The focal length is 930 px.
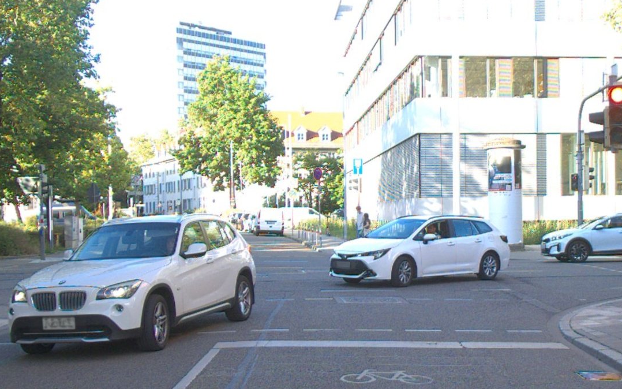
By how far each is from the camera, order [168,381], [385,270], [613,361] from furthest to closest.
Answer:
[385,270] > [613,361] > [168,381]

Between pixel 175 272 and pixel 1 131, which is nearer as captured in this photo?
pixel 175 272

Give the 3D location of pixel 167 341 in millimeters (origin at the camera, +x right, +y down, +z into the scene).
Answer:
(-1709, 1688, 11332)

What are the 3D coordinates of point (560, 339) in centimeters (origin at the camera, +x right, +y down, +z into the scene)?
(321, 177, 1172)

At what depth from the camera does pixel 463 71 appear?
47.1 metres

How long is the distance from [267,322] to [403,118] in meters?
38.9

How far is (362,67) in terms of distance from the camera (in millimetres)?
74757

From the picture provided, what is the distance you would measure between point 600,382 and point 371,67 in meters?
61.6

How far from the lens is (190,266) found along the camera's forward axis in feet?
39.6

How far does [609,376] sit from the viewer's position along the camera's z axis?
917 cm

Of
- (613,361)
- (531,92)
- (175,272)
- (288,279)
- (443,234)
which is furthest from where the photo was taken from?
(531,92)

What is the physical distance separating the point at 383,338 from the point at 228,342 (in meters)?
1.95

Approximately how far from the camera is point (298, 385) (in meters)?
8.49

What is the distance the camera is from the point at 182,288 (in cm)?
1173

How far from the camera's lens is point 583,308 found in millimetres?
15021

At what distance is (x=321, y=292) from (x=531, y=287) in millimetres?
4389

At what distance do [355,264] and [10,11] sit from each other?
21.1 m

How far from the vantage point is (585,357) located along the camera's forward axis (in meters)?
10.3

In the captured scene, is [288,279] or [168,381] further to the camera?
[288,279]

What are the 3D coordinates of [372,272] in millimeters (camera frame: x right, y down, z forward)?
(1274, 1548, 19294)

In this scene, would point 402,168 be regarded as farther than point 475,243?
Yes

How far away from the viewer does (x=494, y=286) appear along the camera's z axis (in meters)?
18.9

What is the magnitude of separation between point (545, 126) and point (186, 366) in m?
39.9
